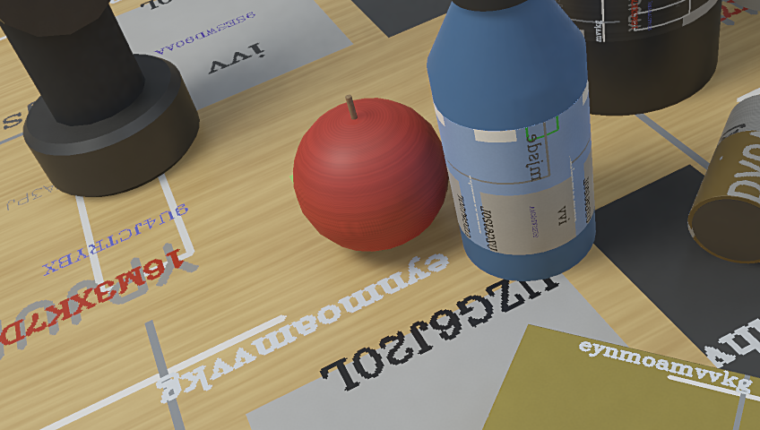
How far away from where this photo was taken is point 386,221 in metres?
0.317

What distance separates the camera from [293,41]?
1.623 ft

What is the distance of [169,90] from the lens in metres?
0.416

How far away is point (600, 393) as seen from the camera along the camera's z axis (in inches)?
9.30

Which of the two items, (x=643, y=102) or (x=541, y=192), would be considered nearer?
(x=541, y=192)

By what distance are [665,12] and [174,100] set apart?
0.234 m

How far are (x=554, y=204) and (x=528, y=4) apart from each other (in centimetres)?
7.4

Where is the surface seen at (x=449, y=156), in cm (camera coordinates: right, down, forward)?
(2.5, -2.1, 29.9)

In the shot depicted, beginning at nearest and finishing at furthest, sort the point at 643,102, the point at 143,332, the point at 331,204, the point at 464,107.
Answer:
the point at 464,107, the point at 331,204, the point at 143,332, the point at 643,102

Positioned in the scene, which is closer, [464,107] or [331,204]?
[464,107]

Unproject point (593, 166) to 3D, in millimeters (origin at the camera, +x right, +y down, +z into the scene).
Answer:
(93, -21, 360)

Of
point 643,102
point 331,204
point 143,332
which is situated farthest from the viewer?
point 643,102

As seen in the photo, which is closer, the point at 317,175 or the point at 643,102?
the point at 317,175

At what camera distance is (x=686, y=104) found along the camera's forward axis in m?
0.377

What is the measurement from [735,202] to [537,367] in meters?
0.099

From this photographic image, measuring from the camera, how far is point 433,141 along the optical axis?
325mm

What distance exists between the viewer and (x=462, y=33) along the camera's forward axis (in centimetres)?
26.4

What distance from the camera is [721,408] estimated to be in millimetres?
225

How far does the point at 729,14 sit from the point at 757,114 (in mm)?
129

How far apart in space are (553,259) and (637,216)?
1.80 inches

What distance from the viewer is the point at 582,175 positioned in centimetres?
29.7

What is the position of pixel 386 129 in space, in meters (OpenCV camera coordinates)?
(0.003, -0.033, 0.316)

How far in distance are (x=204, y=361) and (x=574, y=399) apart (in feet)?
0.503
